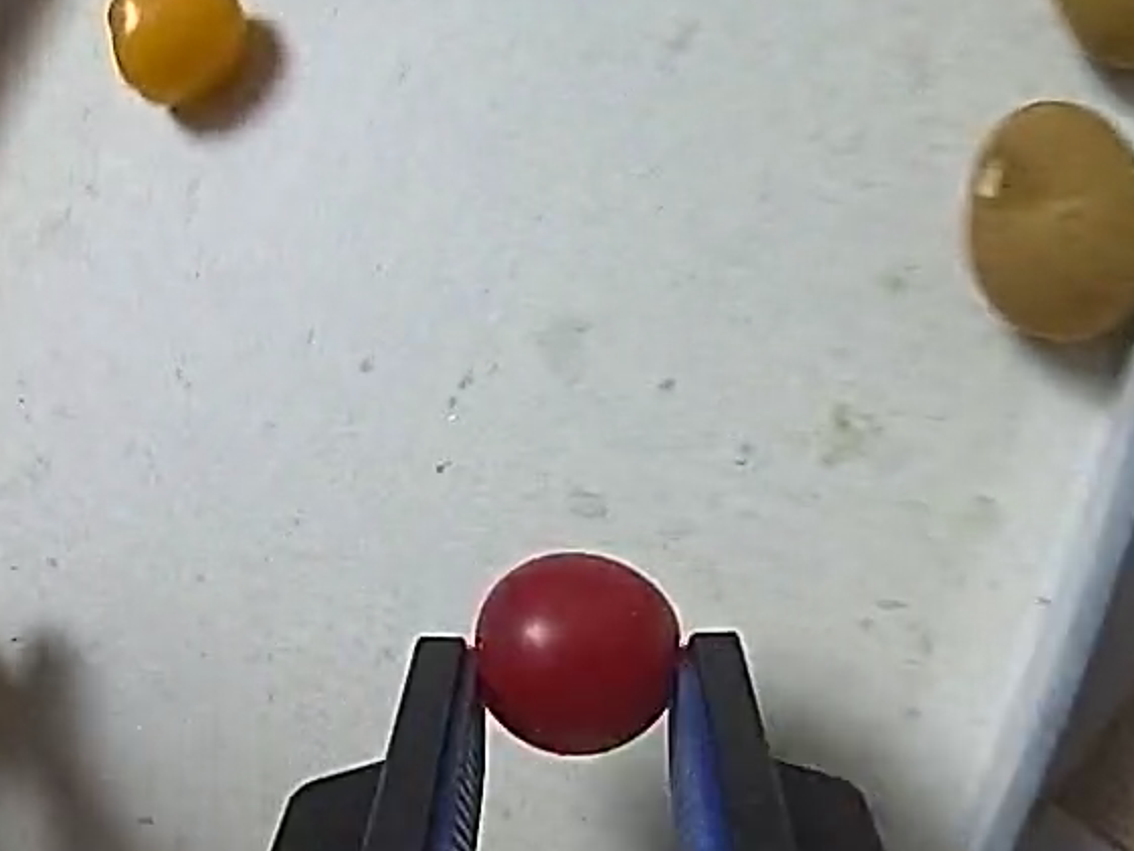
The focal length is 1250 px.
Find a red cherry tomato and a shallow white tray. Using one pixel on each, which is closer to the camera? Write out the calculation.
Red cherry tomato: pixel (577, 651), depth: about 11.5 cm
Shallow white tray: pixel (395, 279), depth: about 17.8 cm
Comparison: 11.5 < 17.8
Closer to the camera: red cherry tomato
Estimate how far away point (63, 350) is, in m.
0.192
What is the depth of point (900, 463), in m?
0.152
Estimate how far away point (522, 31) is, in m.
0.182
